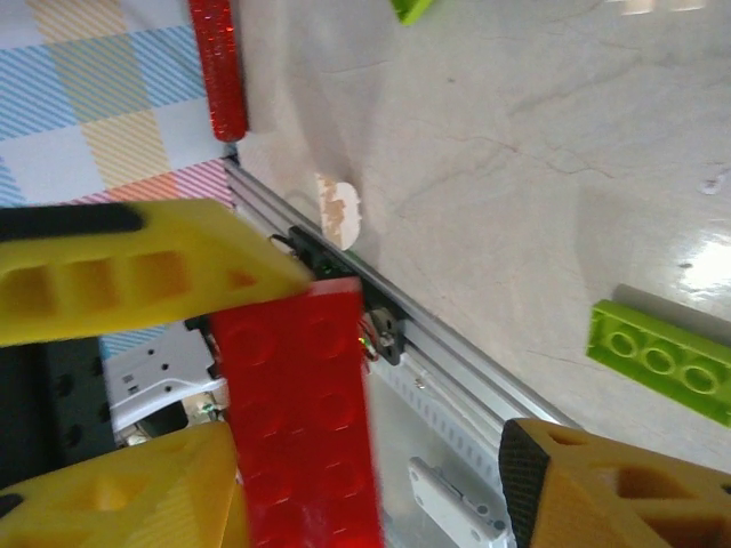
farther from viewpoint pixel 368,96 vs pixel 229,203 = pixel 229,203
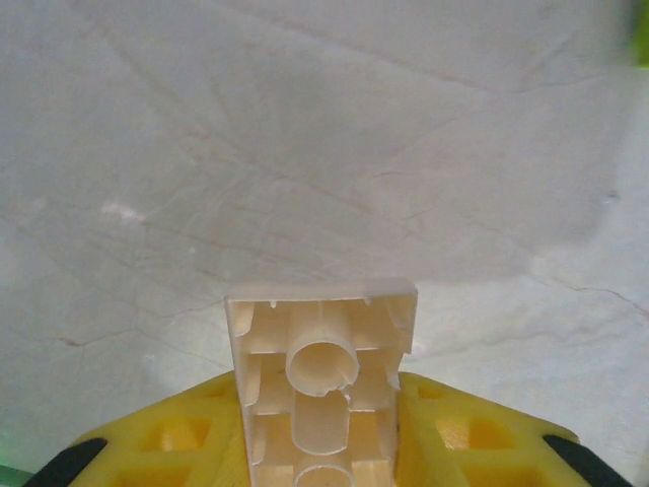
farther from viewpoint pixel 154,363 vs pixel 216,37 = pixel 154,363
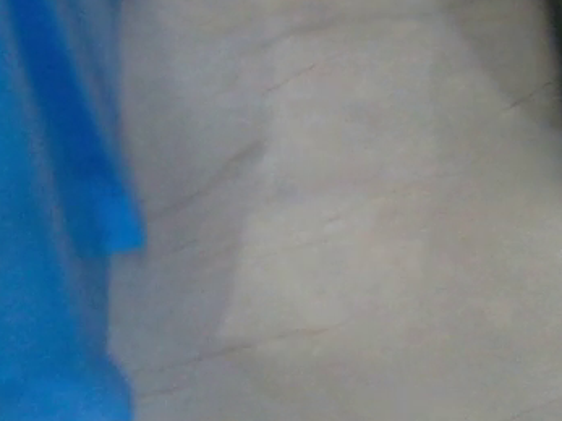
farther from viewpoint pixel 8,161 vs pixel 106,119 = pixel 106,119
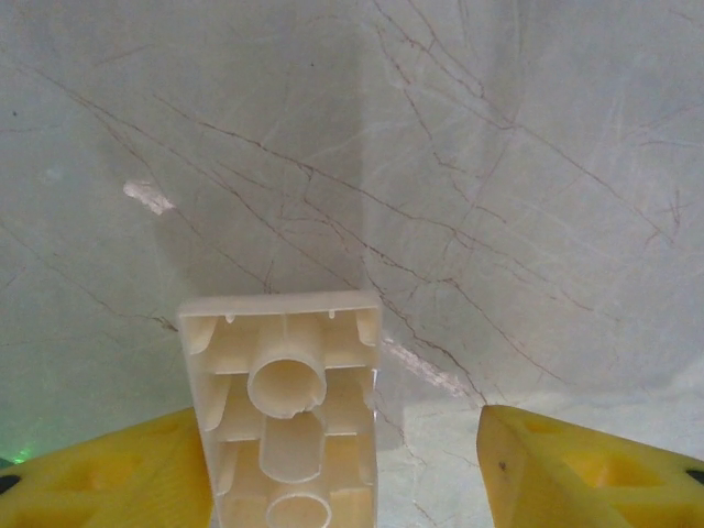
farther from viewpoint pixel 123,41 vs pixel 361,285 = pixel 361,285
